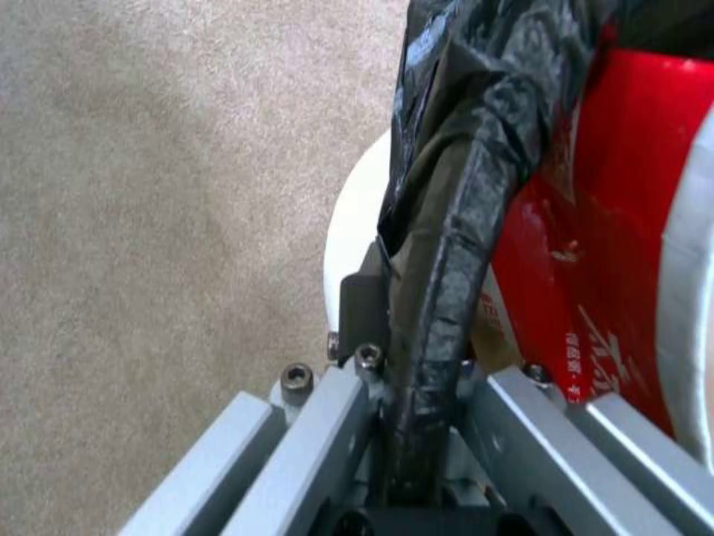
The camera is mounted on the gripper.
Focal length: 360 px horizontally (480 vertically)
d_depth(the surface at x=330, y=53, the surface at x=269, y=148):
8.5 cm.
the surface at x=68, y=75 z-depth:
43.3 cm.
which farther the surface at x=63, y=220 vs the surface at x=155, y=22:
The surface at x=155, y=22.
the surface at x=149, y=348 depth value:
40.3 cm.
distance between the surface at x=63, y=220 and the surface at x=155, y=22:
23.7 cm.
